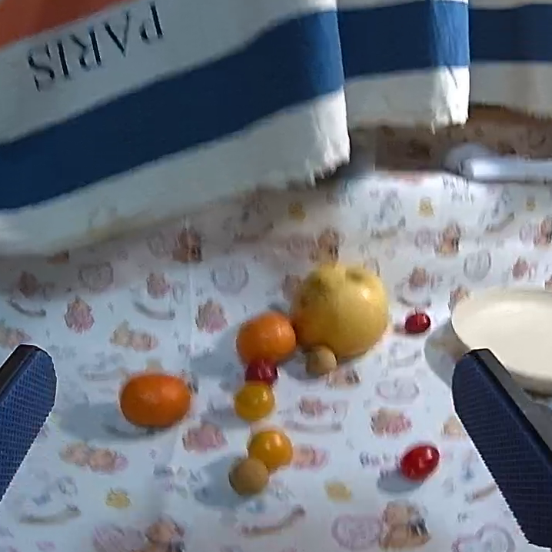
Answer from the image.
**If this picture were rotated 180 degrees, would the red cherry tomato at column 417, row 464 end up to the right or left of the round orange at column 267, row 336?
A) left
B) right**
A)

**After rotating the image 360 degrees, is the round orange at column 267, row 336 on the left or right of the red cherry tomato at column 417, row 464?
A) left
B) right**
A)

